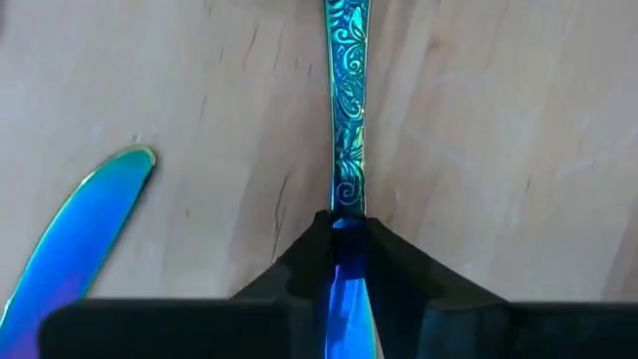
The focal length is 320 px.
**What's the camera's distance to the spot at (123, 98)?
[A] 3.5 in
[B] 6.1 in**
[A]

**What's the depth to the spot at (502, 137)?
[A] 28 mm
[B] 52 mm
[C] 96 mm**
[C]

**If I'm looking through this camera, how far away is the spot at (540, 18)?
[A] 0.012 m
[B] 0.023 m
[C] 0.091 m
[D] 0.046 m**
[C]

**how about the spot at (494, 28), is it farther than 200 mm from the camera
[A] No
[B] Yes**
[A]

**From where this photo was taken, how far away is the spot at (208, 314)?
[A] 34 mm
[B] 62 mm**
[A]

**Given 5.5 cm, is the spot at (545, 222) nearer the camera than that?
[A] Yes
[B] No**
[B]

